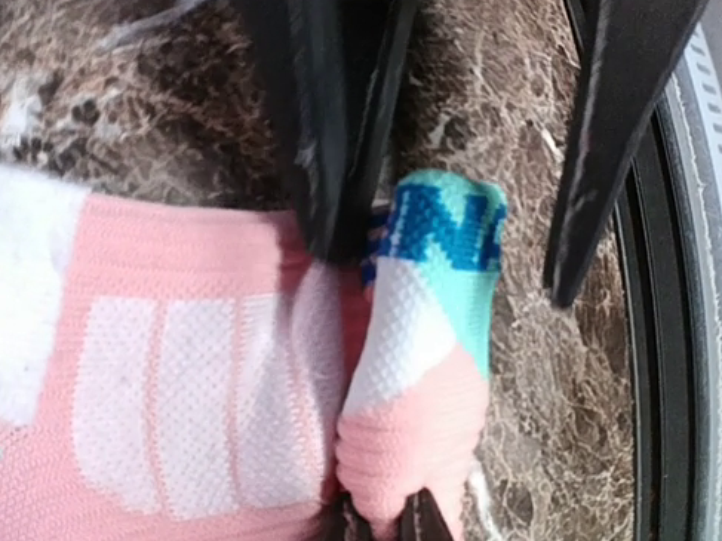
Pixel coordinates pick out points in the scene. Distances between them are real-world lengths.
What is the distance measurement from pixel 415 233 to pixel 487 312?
1.9 centimetres

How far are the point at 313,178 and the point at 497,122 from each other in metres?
0.07

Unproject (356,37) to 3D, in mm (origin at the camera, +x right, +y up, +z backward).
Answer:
(-1, 50, -103)

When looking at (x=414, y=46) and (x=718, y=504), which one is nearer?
(x=414, y=46)

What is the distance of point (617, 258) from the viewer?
0.15m

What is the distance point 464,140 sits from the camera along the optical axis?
0.426 feet

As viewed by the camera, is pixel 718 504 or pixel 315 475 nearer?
pixel 315 475

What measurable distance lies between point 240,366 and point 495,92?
103mm

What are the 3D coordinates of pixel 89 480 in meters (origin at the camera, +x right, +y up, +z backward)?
(-0.046, -0.036, -0.073)

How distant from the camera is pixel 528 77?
14.4 centimetres

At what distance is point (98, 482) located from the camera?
7.4 centimetres

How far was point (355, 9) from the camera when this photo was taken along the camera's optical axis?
10.4 centimetres

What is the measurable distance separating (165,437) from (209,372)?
0.57 inches

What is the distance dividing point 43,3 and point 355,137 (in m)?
0.08

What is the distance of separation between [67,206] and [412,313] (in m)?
0.06

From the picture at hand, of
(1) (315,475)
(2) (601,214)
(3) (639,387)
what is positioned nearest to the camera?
(2) (601,214)

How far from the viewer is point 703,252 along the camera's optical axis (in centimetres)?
18.0

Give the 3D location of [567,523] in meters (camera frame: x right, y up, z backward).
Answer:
(0.063, -0.079, -0.135)

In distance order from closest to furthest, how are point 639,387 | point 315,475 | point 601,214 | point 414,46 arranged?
point 601,214
point 315,475
point 414,46
point 639,387

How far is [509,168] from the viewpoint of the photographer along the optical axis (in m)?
0.14

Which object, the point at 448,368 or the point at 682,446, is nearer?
the point at 448,368

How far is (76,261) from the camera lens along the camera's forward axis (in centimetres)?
7.6

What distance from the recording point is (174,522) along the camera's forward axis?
8.0 centimetres
